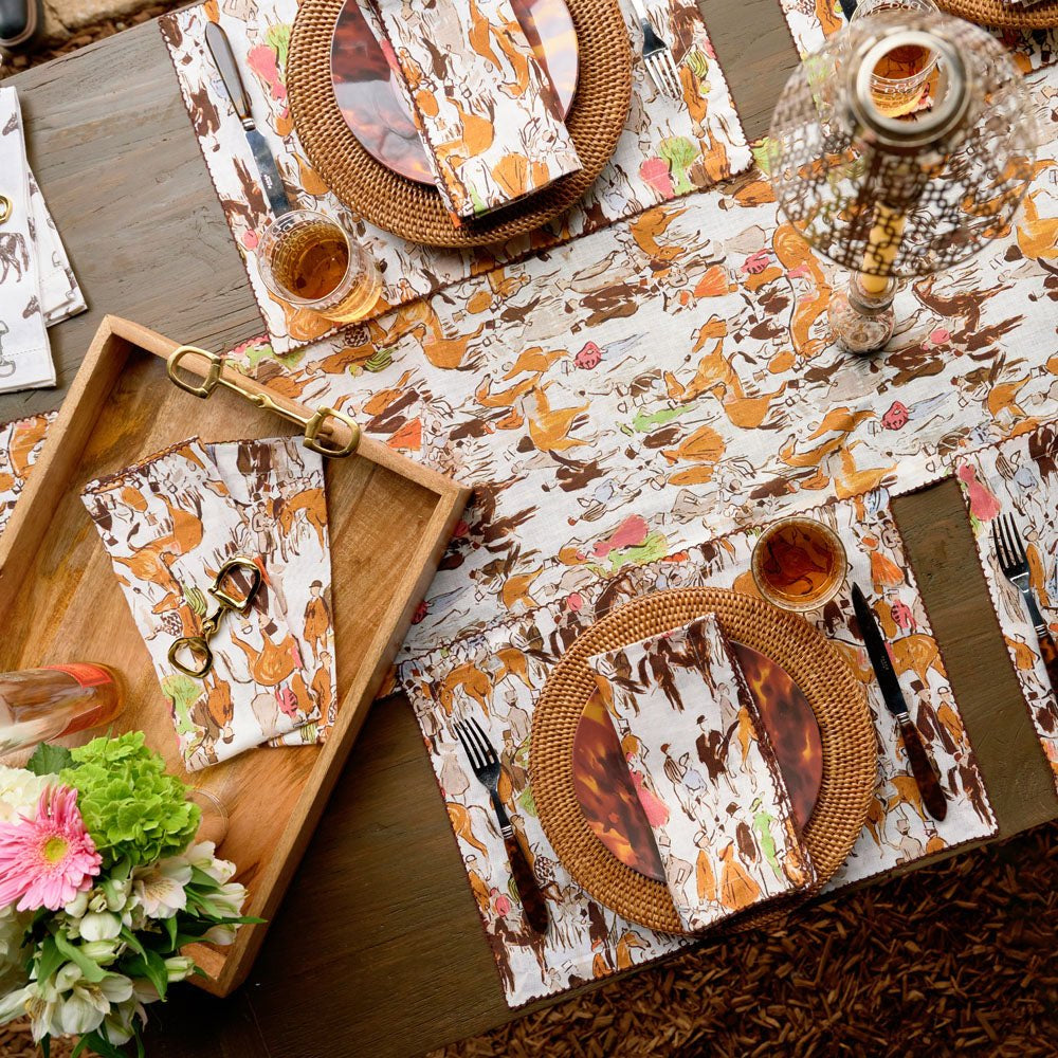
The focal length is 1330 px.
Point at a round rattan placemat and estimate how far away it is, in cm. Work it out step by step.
Pixel: (761, 636)
Edge pixels: (535, 795), (865, 696)
Size in pixels = sqrt((865 - 535)^2 + (795 - 696)^2) = 345 px
Real size: about 31.0 cm
Depth = focal length * real size / size in pixels = 1330 * 31.0 / 345 = 119.5 cm
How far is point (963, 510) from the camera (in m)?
1.258
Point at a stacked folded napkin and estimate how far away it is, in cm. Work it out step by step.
Pixel: (187, 559)
Edge pixels: (190, 441), (273, 743)
Size in pixels = sqrt((273 - 190)^2 + (743 - 441)^2) = 313 px
Real size: about 29.0 cm
Depth = focal length * real size / size in pixels = 1330 * 29.0 / 313 = 123.2 cm
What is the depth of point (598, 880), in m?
1.207
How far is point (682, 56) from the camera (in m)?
1.269
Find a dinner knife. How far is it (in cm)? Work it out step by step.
Pixel: (899, 707)
Edge pixels: (853, 586), (940, 819)
Size in pixels = sqrt((940 - 853)^2 + (819 - 586)^2) = 249 px
Real size: about 23.4 cm
Depth = focal length * real size / size in pixels = 1330 * 23.4 / 249 = 125.0 cm
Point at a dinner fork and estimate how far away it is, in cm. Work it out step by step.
Pixel: (514, 852)
Edge pixels: (466, 721), (544, 932)
Size in pixels = sqrt((544 - 466)^2 + (932 - 721)^2) = 225 px
Real size: about 21.7 cm
Depth = focal length * real size / size in pixels = 1330 * 21.7 / 225 = 128.3 cm
